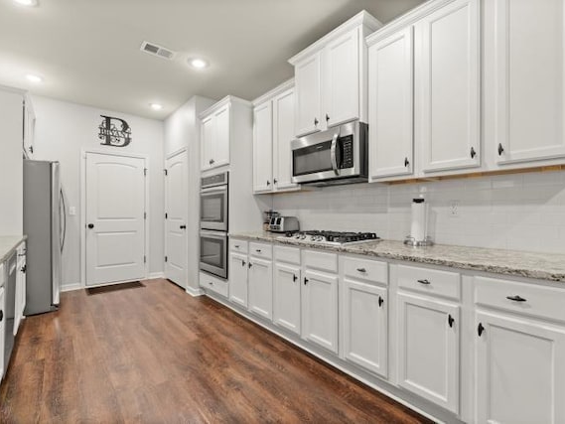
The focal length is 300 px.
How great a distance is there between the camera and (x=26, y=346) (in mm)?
2589

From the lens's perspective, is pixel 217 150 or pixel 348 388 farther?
pixel 217 150

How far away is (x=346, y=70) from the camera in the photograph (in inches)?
95.3

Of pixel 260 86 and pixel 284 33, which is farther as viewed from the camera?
pixel 260 86

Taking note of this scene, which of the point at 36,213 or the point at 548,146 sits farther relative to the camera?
the point at 36,213

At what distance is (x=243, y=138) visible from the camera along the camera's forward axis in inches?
145

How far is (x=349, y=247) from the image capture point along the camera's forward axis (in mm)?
2101

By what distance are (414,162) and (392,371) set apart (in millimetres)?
1370

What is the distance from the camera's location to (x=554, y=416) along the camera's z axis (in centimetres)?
125

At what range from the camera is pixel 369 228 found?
2.69 meters

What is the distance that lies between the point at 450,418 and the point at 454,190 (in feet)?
4.66

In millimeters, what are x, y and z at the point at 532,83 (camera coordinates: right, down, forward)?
(1312, -671, 1564)

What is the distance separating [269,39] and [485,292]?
2.65 metres

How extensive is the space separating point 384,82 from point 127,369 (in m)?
2.86

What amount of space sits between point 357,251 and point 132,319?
8.65 feet

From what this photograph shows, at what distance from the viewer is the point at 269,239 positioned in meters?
2.79

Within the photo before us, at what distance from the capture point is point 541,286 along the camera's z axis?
1.27 meters

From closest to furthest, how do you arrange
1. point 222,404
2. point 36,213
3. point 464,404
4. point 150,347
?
point 464,404
point 222,404
point 150,347
point 36,213

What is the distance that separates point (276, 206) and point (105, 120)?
3.20 meters

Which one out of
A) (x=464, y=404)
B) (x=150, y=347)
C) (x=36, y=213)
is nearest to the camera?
(x=464, y=404)

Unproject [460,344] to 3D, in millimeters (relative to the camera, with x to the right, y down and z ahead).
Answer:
(907, 674, 1522)

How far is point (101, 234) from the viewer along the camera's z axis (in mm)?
4696

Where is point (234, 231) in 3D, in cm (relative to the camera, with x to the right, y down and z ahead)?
(-57, 24, 358)
